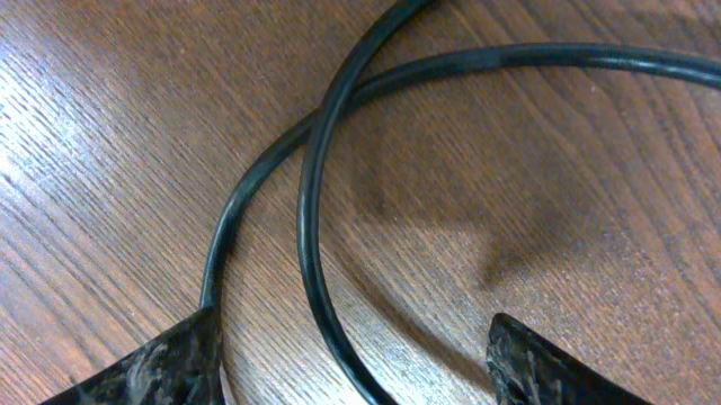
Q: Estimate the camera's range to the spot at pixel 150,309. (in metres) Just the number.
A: 0.120
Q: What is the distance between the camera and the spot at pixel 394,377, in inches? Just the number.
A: 4.6
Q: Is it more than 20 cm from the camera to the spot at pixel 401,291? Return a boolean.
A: False
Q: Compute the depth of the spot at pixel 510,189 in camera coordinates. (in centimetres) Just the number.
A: 10.6
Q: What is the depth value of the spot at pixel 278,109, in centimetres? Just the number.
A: 10.8
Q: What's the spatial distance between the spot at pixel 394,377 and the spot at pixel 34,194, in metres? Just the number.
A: 0.131
